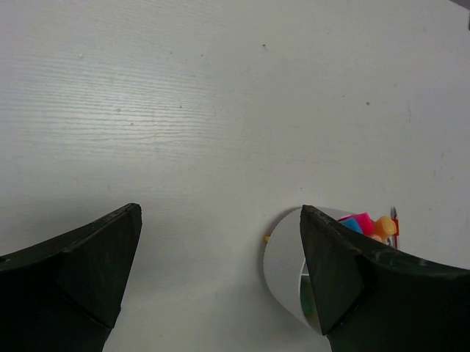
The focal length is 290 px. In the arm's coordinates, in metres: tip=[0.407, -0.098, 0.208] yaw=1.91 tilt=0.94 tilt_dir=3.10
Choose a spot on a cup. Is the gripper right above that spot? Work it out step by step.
Cup: pixel (283, 271)
Going straight down, the gripper lands at: (146, 187)
Gap right in the image ≈ 0.143 m
Gap up in the image ≈ -0.098 m
Image right, in the arm's axes = (cos(yaw), sin(yaw)) = (cos(1.91), sin(1.91)) = (-0.333, 0.943)
Image up, in the arm's axes = (-sin(yaw), cos(yaw)) = (-0.943, -0.333)
Move = gap right × image right + gap up × image up = 0.143 × (-0.333, 0.943) + (-0.098) × (-0.943, -0.333) = (0.045, 0.167) m
New position = tip + move = (0.407, -0.098) + (0.045, 0.167) = (0.452, 0.069) m
Distance to move = √(0.045² + 0.167²) = 0.173 m
Lined up (within 0.02 m)? 0.173 ≥ 0.02, so no
